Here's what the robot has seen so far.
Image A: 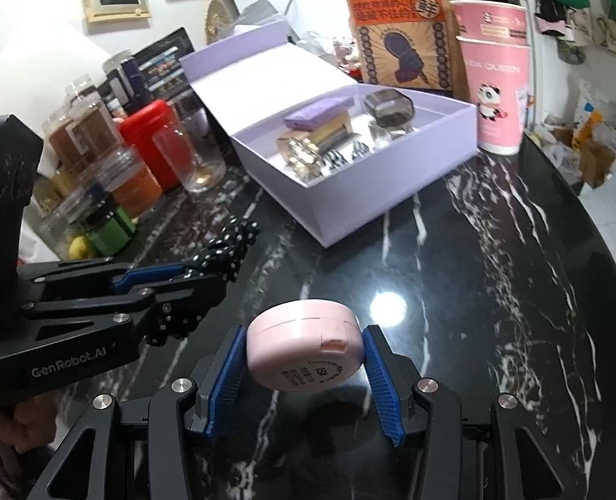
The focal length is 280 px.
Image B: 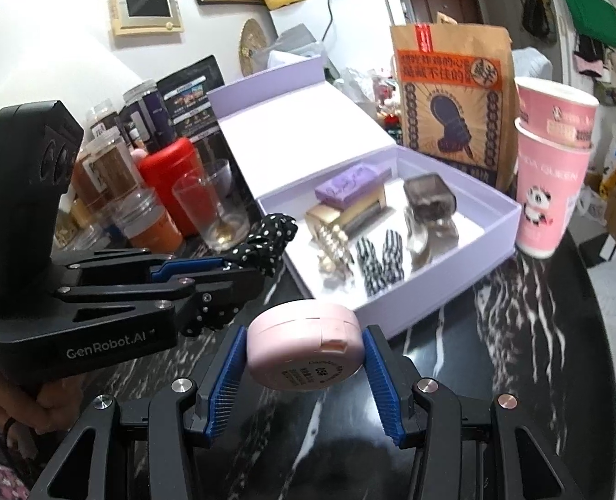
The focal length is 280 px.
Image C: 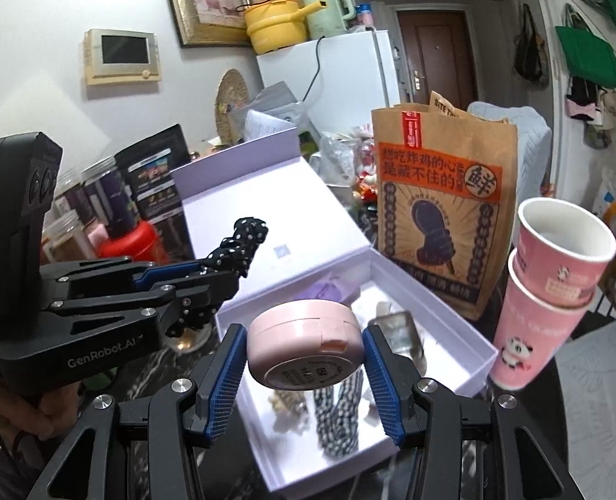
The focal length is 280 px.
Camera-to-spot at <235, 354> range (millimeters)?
95 millimetres.

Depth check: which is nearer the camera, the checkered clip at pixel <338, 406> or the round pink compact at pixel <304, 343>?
The round pink compact.

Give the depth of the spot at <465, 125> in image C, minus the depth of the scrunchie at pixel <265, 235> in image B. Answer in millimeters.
32 millimetres.

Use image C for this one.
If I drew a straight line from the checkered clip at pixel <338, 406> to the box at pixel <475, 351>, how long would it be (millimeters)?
141 millimetres.

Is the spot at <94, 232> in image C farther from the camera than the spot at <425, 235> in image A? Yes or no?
Yes.

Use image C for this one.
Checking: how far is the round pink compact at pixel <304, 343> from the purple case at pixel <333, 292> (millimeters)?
220 millimetres.

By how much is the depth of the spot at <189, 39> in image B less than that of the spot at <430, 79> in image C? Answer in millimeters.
2278 millimetres.

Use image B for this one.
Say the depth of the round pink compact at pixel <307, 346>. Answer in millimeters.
93 millimetres.

